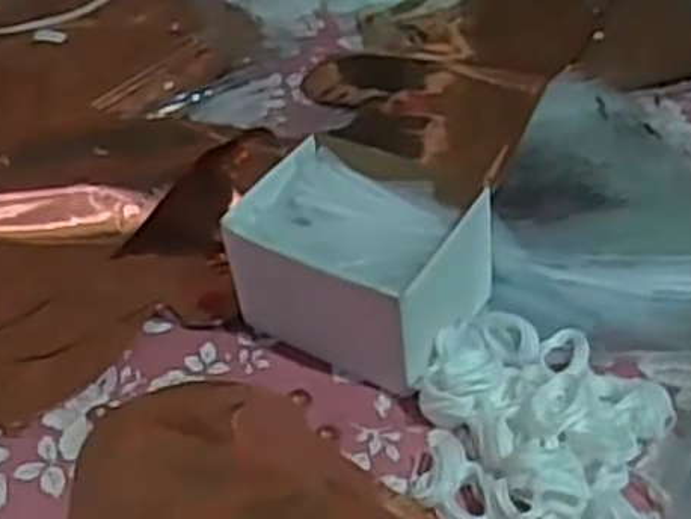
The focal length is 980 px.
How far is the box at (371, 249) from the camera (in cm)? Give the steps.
Opposite edges: (240, 199), (480, 308)
Physical size ≈ 14.3 cm
Size in pixels = √((480 − 240)² + (308 − 199)²) = 264 px
Distance from the camera = focal length × physical size / size in pixels = 980 × 14.3 / 264 = 53.1 cm
